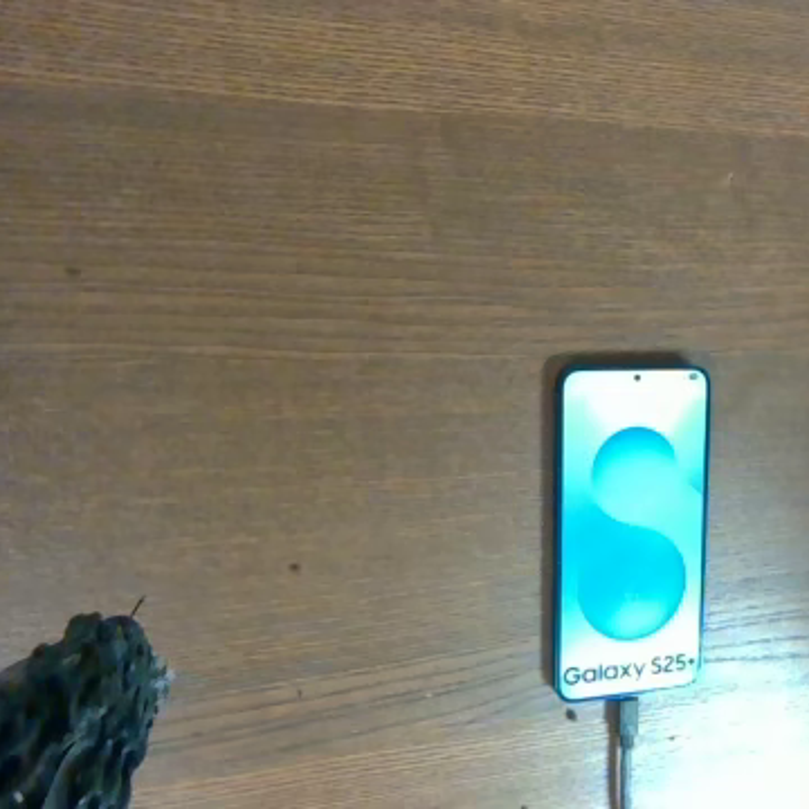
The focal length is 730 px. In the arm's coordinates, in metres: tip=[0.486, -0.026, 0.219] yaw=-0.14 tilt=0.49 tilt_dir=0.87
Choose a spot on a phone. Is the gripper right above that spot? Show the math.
Phone: at (634, 412)
Spot straight below the gripper: (366, 457)
Offset right in the image: about 0.120 m
Offset up in the image: about 0.020 m
Image right, in the arm's axes = (cos(yaw), sin(yaw)) = (cos(-0.14), sin(-0.14)) = (0.990, -0.140)
Image up, in the arm's axes = (-sin(yaw), cos(yaw)) = (0.140, 0.990)
Move = offset right * image right + offset up * image up = 0.120 * (0.990, -0.140) + 0.020 * (0.140, 0.990) = (0.122, 0.003) m
Target = tip + move = (0.486, -0.026) + (0.122, 0.003) = (0.608, -0.023) m
Distance to move = sqrt(0.122^2 + 0.003^2) = 0.122 m
Lined up (within 0.02 m)? 0.122 >= 0.02, so no
